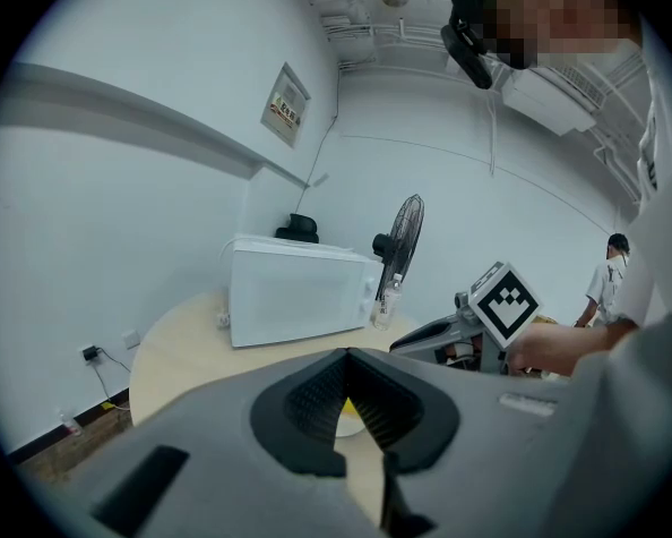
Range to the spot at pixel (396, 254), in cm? 116.3 cm.
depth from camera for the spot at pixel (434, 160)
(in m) 1.362 m.
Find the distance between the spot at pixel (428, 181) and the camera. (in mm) 1414 mm.
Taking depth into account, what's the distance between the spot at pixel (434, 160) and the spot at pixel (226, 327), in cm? 201.9 cm.
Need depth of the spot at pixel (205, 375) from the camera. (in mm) 279 mm.
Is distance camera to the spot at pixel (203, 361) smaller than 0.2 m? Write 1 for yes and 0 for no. 0
